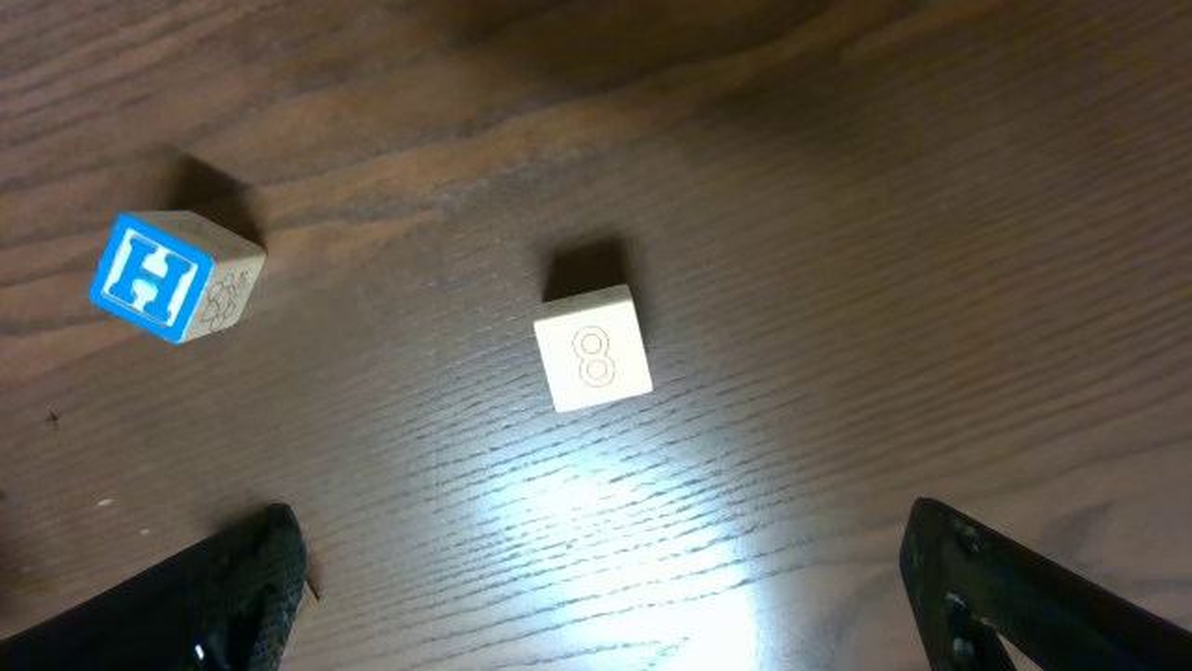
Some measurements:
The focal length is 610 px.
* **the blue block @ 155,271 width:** 3.0 cm
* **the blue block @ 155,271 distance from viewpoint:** 17.7 cm
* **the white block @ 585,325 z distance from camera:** 17.8 cm
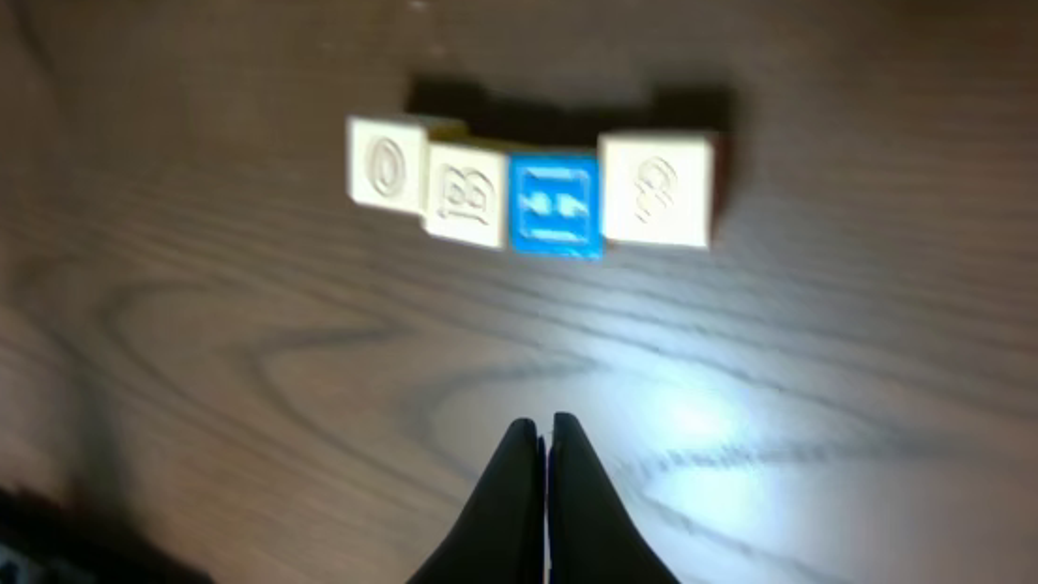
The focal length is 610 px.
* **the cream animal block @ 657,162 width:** 3.0 cm
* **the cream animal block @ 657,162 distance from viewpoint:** 16.7 cm
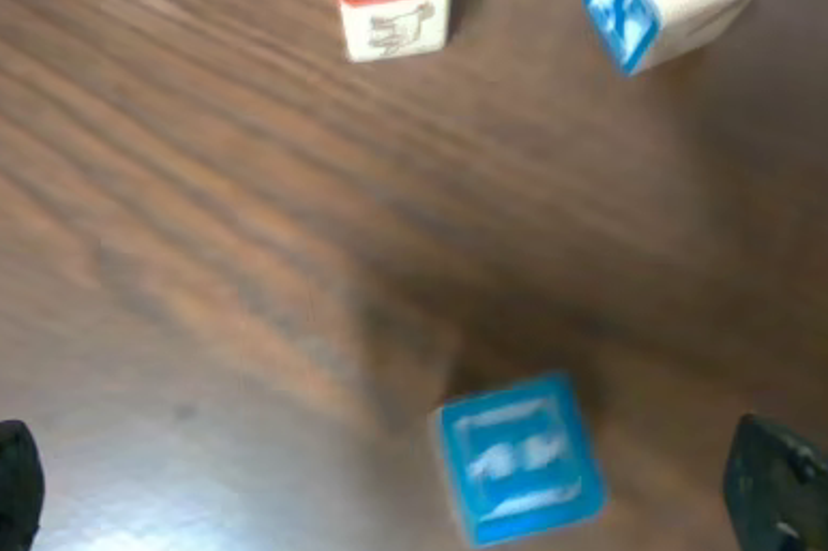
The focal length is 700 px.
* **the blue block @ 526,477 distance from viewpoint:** 15.2 cm
